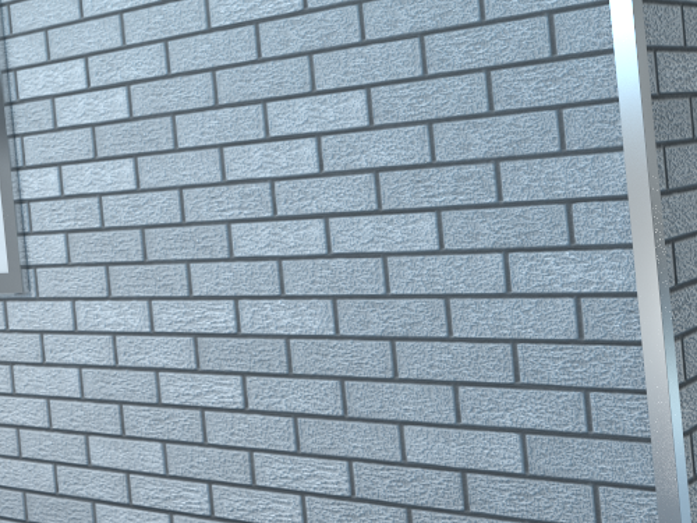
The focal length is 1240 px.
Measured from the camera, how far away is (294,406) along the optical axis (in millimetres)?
2272

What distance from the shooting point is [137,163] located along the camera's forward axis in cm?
245

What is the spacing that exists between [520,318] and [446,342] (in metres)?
0.15

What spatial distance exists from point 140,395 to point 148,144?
513mm

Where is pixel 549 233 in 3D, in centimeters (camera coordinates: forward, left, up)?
(191, -31, 4)

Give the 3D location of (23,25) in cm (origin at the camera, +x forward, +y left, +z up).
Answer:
(261, 70, 51)

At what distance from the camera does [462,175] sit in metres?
1.99

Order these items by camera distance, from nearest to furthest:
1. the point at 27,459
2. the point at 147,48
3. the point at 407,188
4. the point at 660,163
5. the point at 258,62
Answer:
the point at 660,163 < the point at 407,188 < the point at 258,62 < the point at 147,48 < the point at 27,459

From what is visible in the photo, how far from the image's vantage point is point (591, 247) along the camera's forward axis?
1869mm

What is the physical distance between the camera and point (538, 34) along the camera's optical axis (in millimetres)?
1875

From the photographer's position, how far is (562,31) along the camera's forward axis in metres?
1.85

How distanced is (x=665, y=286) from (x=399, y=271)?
0.46m

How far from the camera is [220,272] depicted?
7.69 ft

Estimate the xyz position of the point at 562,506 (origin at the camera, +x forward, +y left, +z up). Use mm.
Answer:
(1959, -331, -379)

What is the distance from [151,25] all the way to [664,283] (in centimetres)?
112

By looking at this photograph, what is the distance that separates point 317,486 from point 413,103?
2.37ft

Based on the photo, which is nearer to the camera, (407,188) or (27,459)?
(407,188)

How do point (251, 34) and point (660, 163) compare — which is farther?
point (251, 34)

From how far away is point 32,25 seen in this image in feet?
8.52

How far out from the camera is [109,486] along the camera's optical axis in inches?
103

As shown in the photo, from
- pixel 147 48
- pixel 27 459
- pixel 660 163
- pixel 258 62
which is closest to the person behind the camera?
pixel 660 163

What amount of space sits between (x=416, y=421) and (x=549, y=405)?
0.26 m
